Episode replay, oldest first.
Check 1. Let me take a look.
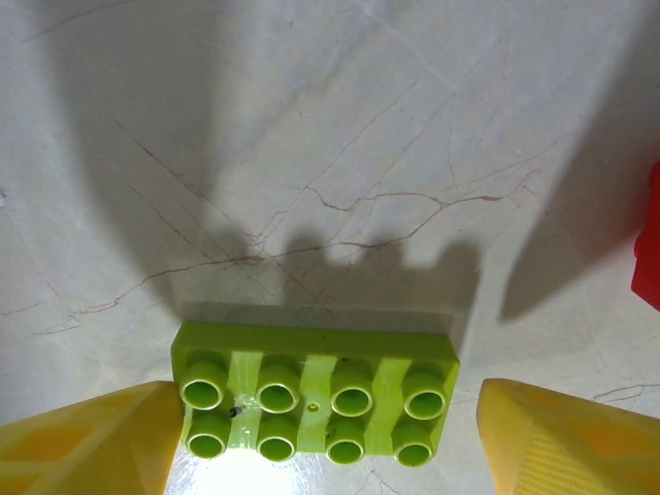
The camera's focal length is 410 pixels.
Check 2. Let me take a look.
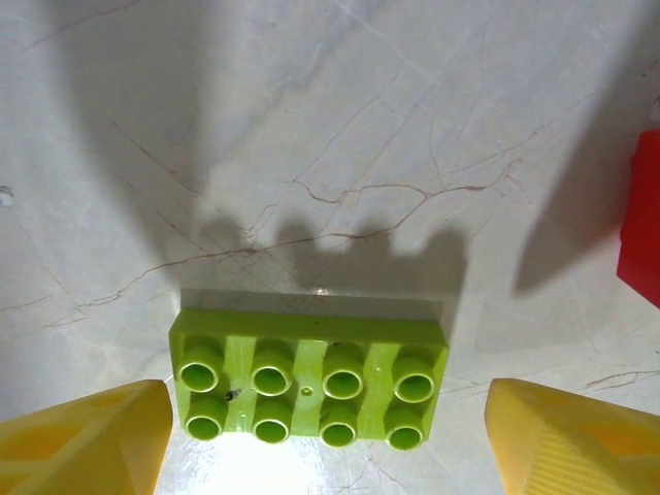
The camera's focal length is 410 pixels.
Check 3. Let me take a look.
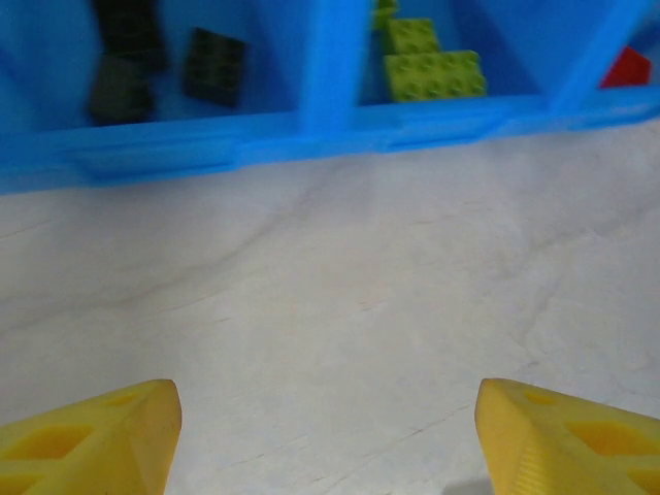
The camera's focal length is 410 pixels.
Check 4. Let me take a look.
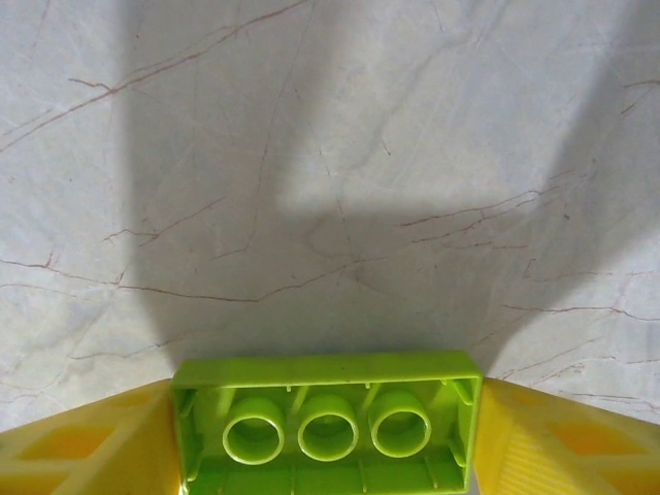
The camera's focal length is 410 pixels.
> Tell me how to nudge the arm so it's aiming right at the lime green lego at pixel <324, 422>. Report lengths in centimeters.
left 0.1 / down 0.4
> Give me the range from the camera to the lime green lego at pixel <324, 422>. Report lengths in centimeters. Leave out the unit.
9.3
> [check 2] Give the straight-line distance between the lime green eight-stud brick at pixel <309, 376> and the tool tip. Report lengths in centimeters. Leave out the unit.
0.7
